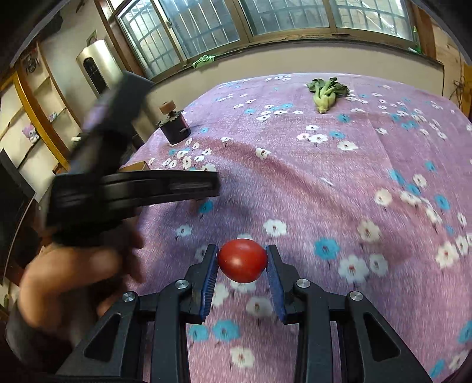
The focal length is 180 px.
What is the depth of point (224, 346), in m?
0.11
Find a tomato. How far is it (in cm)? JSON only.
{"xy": [242, 261], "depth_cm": 10.4}
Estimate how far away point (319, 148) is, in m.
0.21
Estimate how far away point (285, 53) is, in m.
0.84
